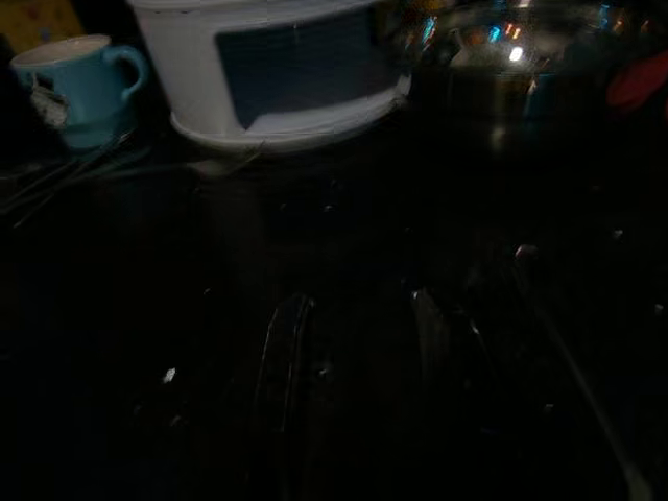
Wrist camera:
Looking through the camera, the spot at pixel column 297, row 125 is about 36 centimetres away.
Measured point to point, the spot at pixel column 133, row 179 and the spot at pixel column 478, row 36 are 30 centimetres apart.
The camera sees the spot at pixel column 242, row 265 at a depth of 25 centimetres.
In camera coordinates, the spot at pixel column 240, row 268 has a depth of 25 centimetres.
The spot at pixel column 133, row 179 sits 35 centimetres from the camera.
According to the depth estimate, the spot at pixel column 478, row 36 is 33 centimetres from the camera.
